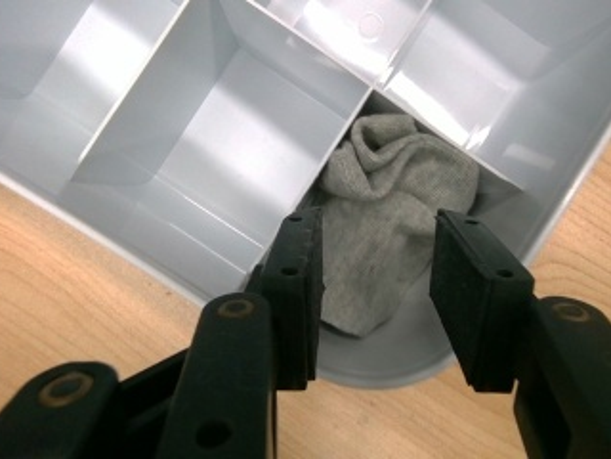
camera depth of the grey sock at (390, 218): 139 millimetres
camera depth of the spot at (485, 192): 142 millimetres
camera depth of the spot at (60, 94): 187 millimetres
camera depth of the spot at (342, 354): 119 millimetres
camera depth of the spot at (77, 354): 194 millimetres
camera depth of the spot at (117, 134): 141 millimetres
